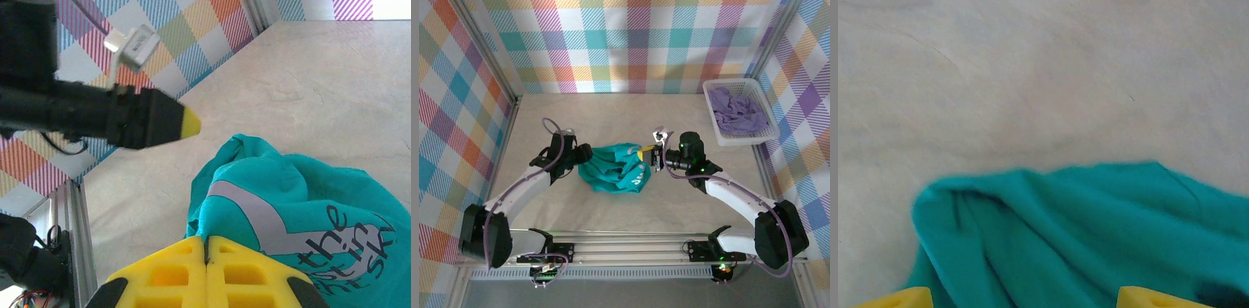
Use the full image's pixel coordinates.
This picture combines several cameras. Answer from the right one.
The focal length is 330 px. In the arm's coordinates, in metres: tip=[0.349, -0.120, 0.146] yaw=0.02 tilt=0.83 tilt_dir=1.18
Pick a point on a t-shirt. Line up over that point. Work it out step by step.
T-shirt: pixel (1077, 246)
Spot straight below the gripper: (957, 293)
Offset right in the image ≈ 0.069 m
Offset up in the image ≈ 0.026 m
Image right, in the arm's axes = (cos(yaw), sin(yaw)) = (cos(0.02), sin(0.02)) = (1.000, 0.020)
Image up, in the arm's axes = (-sin(yaw), cos(yaw)) = (-0.020, 1.000)
Move = offset right * image right + offset up * image up = 0.069 * (1.000, 0.020) + 0.026 * (-0.020, 1.000) = (0.068, 0.027) m
New position = tip + move = (0.349, -0.120) + (0.068, 0.027) = (0.417, -0.093) m
Distance to move = sqrt(0.068^2 + 0.027^2) = 0.073 m
Lined up already (within 0.02 m)? 0.073 >= 0.02, so no
